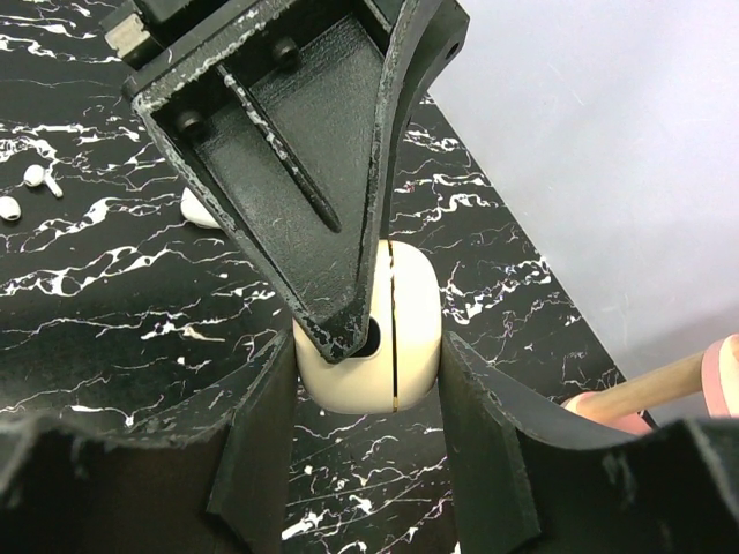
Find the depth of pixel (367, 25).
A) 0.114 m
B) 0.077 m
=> A
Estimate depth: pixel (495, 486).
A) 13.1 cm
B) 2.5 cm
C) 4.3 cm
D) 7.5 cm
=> D
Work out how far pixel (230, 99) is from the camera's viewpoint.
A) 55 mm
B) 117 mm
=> B
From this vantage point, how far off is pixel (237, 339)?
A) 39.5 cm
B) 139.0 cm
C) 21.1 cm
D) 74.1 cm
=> A
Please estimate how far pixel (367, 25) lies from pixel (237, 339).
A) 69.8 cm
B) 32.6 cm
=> B
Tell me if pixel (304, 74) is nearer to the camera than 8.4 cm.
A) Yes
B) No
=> B
